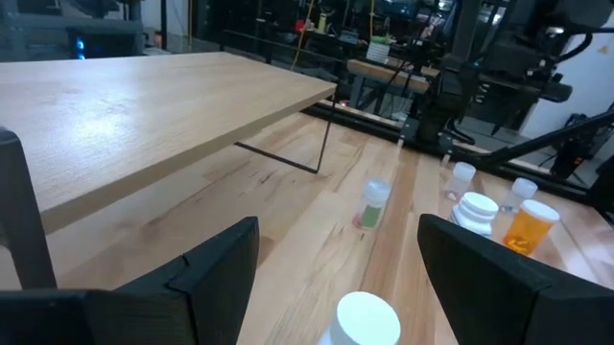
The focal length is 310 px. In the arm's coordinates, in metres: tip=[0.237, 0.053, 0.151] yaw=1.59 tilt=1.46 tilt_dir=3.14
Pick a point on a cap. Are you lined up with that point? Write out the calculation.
Cap: at (533, 207)
Going straight down, the gripper lands: below the picture
Gap right in the picture ~ 0.318 m
Gap up in the picture ~ 0.264 m
Picture right, in the arm's axes = (cos(yaw), sin(yaw)) = (cos(1.59), sin(1.59)) = (-0.019, 1.000)
Picture up, in the arm's axes = (-sin(yaw), cos(yaw)) = (-1.000, -0.019)
Move = gap right * picture right + gap up * picture up = 0.318 * (-0.019, 1.000) + 0.264 * (-1.000, -0.019) = (-0.270, 0.313) m
Target = tip + move = (0.237, 0.053) + (-0.270, 0.313) = (-0.033, 0.366) m
Length of the move = sqrt((-0.270)**2 + 0.313**2) = 0.413 m
Lined up (within 0.02 m)? 0.413 >= 0.02, so no
